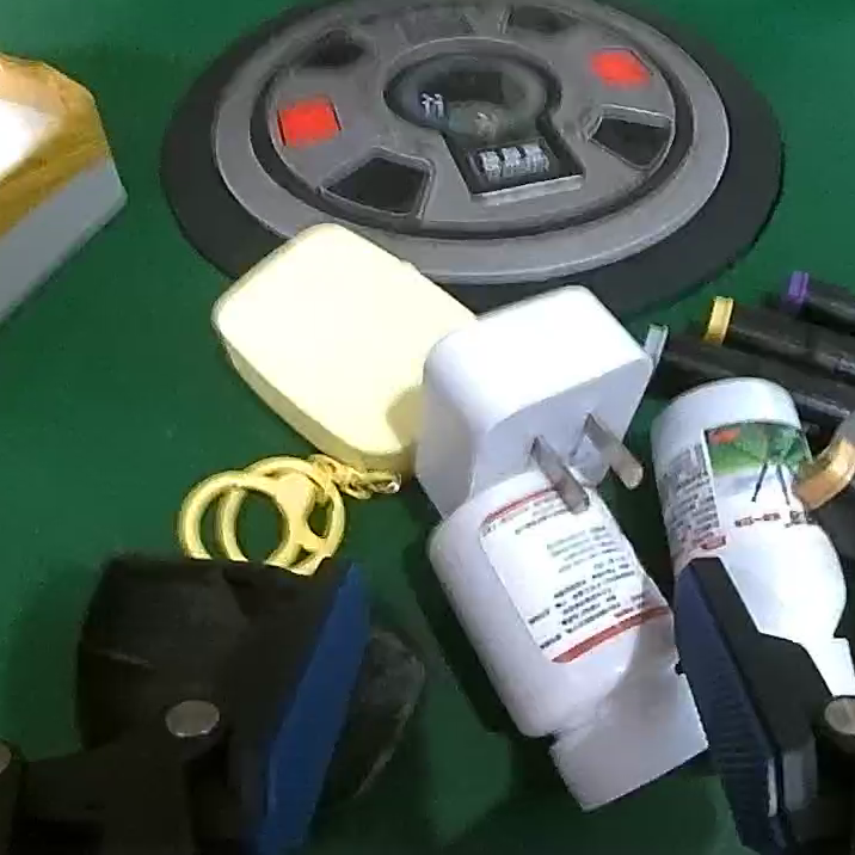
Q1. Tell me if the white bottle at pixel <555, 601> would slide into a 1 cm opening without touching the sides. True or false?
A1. false

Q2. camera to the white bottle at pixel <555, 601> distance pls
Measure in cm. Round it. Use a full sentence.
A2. The estimated depth of the white bottle at pixel <555, 601> from the camera is 12 cm.

